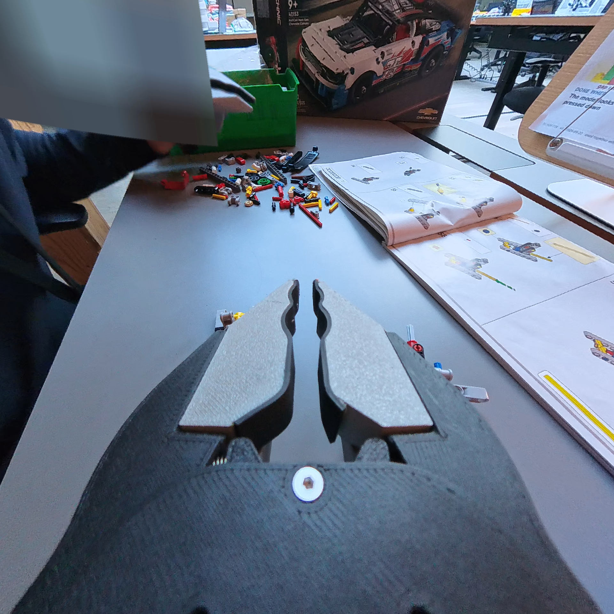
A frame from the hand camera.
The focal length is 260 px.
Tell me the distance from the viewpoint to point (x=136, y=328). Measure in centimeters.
23.4 cm.

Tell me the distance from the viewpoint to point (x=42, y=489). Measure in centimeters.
15.4 cm.

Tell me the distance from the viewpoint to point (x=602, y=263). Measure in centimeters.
26.6 cm.

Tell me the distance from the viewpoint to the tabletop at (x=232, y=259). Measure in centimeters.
29.7 cm.

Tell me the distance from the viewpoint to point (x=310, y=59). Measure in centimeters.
61.1 cm.

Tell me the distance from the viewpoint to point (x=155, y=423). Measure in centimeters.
6.4 cm.

